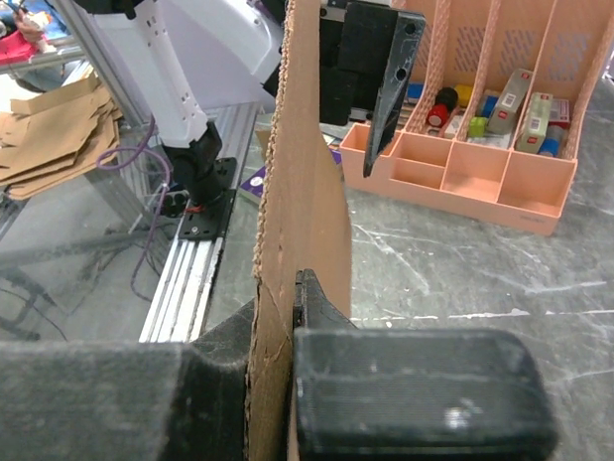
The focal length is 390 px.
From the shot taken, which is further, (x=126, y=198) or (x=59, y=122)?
(x=59, y=122)

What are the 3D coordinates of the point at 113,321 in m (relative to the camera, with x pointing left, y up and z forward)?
(0.297, -0.139, 0.599)

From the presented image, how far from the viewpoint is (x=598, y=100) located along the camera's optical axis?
2.341 ft

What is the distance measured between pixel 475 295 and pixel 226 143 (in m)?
0.566

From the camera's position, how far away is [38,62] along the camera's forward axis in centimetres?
126.7

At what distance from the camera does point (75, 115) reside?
3.157ft

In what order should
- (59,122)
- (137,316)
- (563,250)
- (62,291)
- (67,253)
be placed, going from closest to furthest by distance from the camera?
(563,250), (137,316), (62,291), (67,253), (59,122)

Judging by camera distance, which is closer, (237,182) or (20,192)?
(237,182)

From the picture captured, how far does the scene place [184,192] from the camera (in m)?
0.737

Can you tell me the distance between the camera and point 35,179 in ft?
2.751

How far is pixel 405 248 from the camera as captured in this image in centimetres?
58.1

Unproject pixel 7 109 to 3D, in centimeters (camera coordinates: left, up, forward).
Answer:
(82.0, 33.0, 106.4)

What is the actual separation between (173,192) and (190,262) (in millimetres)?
174

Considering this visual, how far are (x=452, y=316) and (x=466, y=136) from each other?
346mm

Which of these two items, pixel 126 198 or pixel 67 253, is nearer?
pixel 67 253

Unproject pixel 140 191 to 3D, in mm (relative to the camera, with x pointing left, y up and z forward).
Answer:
(335, 79, 785)

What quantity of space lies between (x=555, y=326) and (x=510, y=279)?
0.255 ft

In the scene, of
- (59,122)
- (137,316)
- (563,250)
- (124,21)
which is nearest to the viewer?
(124,21)

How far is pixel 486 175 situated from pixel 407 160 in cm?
12.3

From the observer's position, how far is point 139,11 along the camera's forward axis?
0.441 metres

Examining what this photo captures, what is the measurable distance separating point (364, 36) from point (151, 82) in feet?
1.080

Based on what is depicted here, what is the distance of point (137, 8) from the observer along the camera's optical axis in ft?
1.435

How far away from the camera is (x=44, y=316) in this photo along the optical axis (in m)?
0.630
